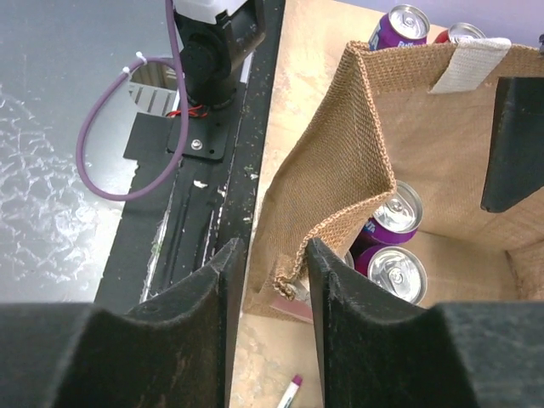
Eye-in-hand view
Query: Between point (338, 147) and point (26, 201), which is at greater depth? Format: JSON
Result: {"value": "point (26, 201)"}
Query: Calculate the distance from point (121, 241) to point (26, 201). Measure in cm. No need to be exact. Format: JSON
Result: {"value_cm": 11}
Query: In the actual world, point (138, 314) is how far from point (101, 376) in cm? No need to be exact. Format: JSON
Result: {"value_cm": 3}
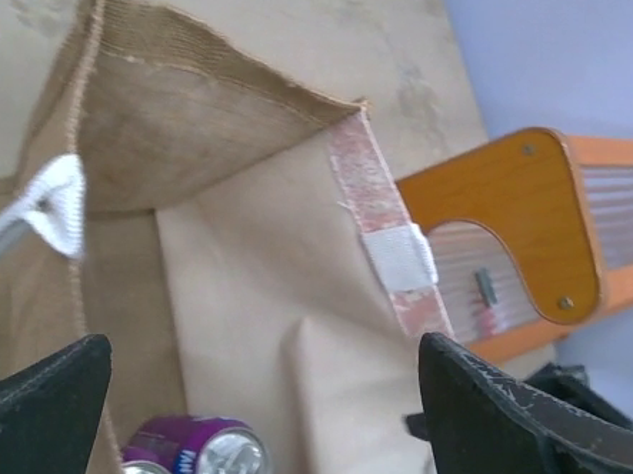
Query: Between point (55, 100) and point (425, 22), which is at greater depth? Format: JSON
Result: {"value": "point (425, 22)"}
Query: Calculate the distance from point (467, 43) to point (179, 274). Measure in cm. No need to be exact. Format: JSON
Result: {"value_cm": 65}
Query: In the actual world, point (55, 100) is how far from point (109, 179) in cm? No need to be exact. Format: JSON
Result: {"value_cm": 12}
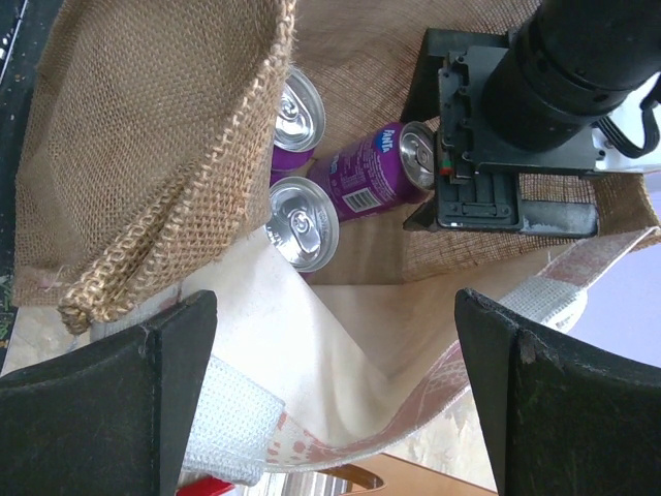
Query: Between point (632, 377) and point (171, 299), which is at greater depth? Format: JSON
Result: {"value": "point (171, 299)"}
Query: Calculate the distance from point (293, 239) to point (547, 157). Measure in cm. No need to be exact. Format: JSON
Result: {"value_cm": 14}
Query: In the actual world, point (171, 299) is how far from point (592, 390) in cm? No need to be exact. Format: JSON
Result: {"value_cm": 11}
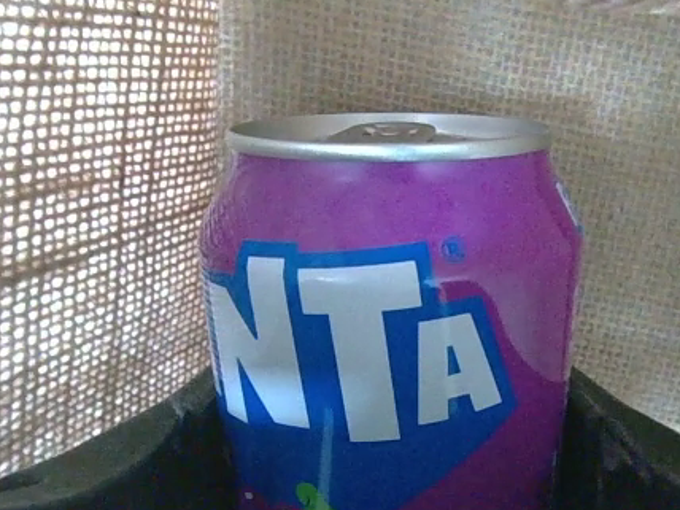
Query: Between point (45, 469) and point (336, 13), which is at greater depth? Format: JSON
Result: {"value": "point (336, 13)"}
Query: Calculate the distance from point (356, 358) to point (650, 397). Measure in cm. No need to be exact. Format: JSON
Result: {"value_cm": 9}
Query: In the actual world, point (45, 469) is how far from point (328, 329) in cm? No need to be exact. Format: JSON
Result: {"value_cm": 4}
